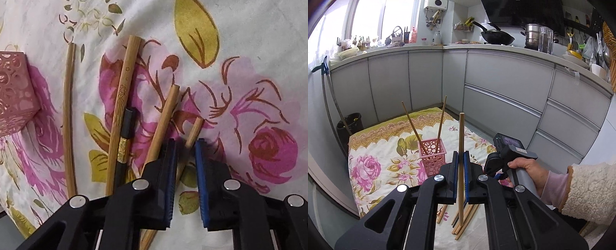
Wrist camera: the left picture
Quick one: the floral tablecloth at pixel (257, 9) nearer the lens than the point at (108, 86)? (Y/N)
Y

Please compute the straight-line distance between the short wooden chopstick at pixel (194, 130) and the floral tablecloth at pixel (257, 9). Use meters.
0.081

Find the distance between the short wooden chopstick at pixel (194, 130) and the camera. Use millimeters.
122

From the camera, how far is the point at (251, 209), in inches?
2.5

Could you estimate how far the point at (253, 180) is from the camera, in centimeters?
11.6

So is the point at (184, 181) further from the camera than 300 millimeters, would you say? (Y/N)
N

